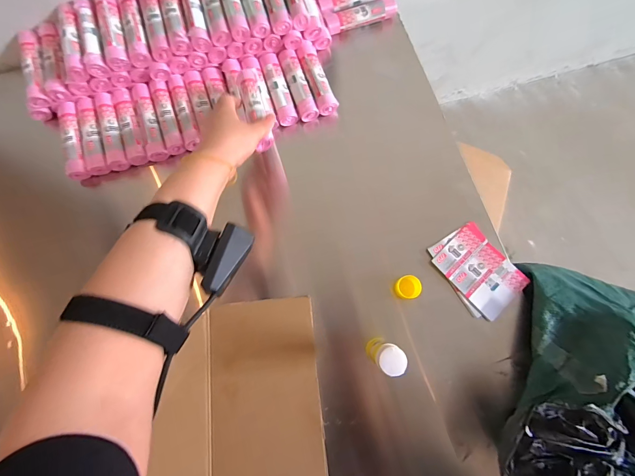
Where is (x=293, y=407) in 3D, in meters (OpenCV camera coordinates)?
(-0.031, 0.219, 0.399)

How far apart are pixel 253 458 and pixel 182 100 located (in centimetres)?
51.4

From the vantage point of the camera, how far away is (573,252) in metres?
0.980

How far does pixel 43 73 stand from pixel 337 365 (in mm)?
868

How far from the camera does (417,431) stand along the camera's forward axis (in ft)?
2.422

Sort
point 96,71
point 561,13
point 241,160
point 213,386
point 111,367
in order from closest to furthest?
point 111,367, point 241,160, point 213,386, point 96,71, point 561,13

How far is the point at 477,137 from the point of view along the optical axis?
1.127m

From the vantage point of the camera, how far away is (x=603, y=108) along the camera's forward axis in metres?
1.188

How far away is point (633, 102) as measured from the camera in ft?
3.764

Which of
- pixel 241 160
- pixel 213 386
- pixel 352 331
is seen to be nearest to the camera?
pixel 241 160

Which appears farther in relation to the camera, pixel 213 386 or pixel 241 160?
pixel 213 386

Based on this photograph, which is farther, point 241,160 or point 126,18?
point 126,18

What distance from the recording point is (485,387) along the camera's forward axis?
436mm

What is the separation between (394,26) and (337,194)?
1.417 ft

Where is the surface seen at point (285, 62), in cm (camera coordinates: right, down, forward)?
(-5.2, -28.4, 49.9)

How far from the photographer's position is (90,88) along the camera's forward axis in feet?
1.565

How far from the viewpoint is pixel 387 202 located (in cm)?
82.6

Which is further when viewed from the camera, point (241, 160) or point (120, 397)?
point (241, 160)

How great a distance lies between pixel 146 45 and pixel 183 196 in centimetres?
32.6

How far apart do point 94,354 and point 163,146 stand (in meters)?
0.355

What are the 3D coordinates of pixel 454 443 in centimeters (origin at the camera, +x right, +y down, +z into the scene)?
(20.4, 30.6, 46.0)

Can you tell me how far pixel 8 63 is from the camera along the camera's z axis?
53.8cm

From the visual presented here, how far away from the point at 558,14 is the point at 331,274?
1139 millimetres
